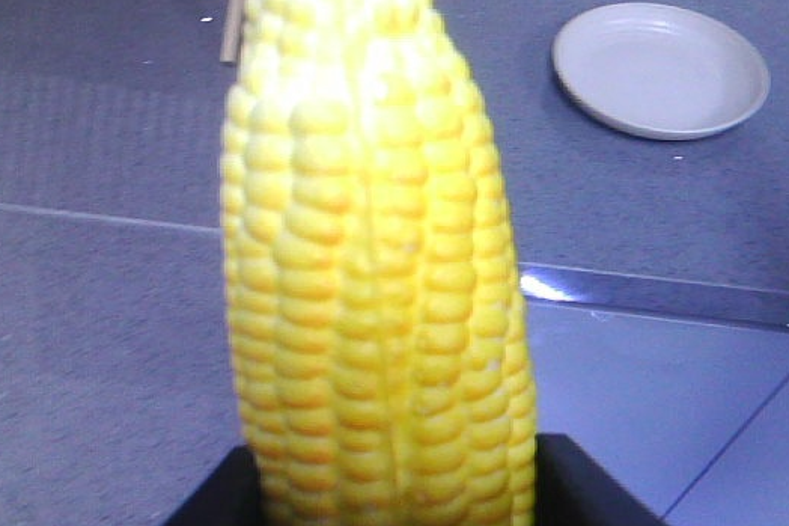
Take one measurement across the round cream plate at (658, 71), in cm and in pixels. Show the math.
Physical span ≈ 21.4 cm
Endpoints: (551, 60), (770, 84)
Span in the image = sqrt((770 - 551)^2 + (84 - 60)^2) = 220 px
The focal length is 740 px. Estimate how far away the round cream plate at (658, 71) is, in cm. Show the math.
Distance = focal length * physical span / span in the image = 740 * 21.4 / 220 = 72.0 cm
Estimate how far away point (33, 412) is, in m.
0.563
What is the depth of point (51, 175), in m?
0.607
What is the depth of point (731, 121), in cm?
70.4
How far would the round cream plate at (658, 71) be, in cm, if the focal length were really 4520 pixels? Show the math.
Distance = focal length * physical span / span in the image = 4520 * 21.4 / 220 = 439.7 cm
